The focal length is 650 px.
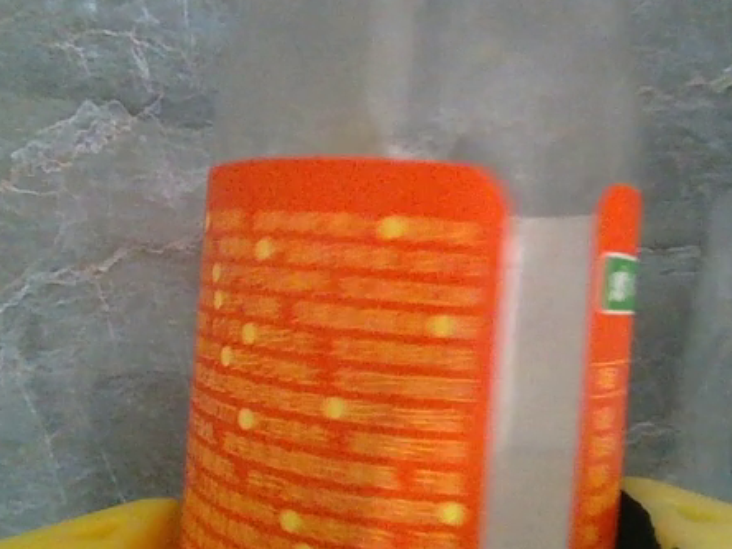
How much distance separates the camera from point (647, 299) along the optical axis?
0.415ft

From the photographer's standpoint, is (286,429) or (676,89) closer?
(286,429)

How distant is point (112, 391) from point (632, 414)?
9.8cm

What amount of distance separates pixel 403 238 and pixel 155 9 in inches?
2.92

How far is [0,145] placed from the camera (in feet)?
0.36

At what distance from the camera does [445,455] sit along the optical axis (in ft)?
0.22

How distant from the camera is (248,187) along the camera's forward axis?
7.7 centimetres

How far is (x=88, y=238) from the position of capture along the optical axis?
0.11 metres

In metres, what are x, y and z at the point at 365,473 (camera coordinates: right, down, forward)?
(0.000, 0.021, 0.068)

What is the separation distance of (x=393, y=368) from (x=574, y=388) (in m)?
0.02

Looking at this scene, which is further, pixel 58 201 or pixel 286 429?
pixel 58 201

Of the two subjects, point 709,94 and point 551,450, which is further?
point 709,94

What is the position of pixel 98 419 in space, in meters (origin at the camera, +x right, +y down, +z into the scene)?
(-0.046, 0.025, 0.113)

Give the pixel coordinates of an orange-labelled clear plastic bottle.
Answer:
(358, 371)

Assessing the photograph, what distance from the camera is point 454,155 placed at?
2.79 inches

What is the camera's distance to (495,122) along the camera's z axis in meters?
0.07

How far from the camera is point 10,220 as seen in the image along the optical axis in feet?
0.36

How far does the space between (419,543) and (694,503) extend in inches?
1.46
